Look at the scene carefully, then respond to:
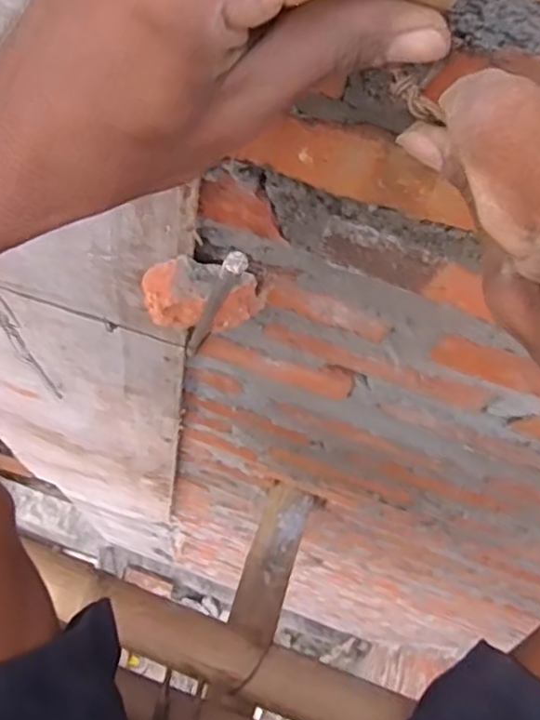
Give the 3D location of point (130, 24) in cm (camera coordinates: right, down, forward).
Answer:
(-3.1, -7.5, 14.1)

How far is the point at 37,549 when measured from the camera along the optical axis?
727mm

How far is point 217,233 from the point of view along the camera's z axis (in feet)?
1.203

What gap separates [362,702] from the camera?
29.07 inches

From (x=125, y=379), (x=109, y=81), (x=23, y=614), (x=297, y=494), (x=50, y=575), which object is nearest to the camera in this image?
(x=109, y=81)

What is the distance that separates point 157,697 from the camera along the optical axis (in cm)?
70.7

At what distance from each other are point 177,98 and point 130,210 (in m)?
0.193

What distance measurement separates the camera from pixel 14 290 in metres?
0.466

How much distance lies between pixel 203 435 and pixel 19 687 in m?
0.363

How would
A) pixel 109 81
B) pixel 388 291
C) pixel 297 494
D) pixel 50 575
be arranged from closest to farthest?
pixel 109 81 < pixel 388 291 < pixel 50 575 < pixel 297 494

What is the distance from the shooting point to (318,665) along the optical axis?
0.766m

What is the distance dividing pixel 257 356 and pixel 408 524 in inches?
16.77

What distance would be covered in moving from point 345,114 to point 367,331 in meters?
0.171

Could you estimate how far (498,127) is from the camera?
0.163m

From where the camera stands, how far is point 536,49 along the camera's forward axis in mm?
211

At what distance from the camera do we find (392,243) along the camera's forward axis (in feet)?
1.070

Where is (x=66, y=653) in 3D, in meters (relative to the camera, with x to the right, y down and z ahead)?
(-0.137, 0.193, 0.453)

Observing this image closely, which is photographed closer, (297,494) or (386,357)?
(386,357)

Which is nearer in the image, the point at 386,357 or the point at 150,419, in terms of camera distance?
the point at 386,357

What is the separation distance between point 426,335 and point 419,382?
0.232 ft

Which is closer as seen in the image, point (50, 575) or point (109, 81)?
point (109, 81)

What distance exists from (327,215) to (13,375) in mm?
505

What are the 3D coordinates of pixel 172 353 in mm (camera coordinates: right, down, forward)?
(-79, -6, 523)
